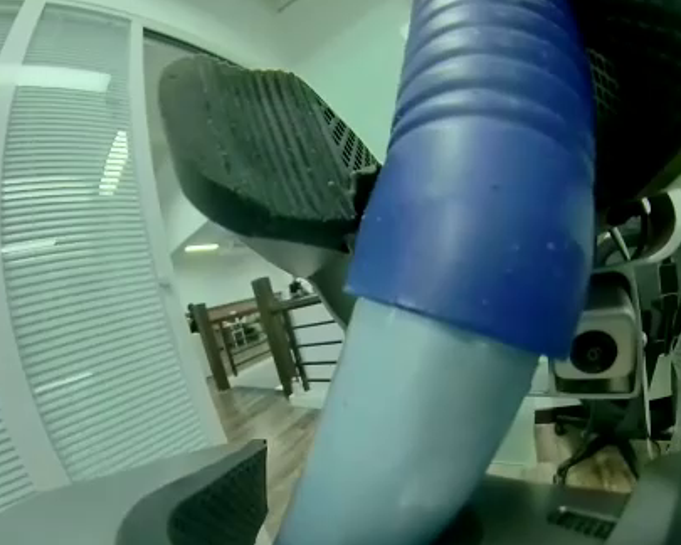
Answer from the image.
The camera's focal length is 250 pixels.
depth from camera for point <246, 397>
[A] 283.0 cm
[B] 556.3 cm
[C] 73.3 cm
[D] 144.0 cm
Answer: [A]
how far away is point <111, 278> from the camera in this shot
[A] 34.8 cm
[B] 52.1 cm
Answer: [B]
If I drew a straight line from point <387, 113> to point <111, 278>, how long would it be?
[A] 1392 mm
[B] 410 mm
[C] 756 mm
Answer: [A]
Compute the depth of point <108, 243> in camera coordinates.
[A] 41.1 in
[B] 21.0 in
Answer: [B]
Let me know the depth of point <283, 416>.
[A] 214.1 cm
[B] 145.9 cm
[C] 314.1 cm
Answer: [A]
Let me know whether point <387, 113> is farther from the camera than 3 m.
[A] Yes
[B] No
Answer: [B]
